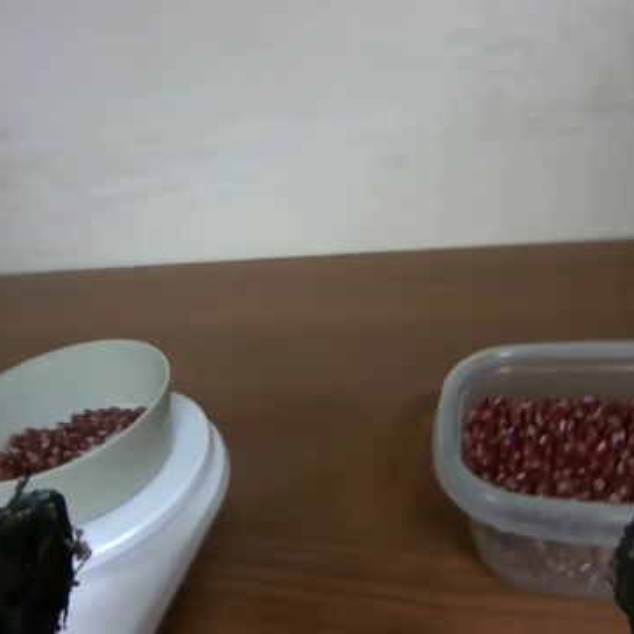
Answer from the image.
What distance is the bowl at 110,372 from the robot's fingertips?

Approximately 30.0 cm.

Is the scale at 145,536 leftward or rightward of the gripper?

Left.

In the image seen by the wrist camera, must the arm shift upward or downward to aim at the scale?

Down.

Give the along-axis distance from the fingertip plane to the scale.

Approximately 14.0 cm.

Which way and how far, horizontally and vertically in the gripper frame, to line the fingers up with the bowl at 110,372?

Left by 15.3 cm / down by 10.7 cm.

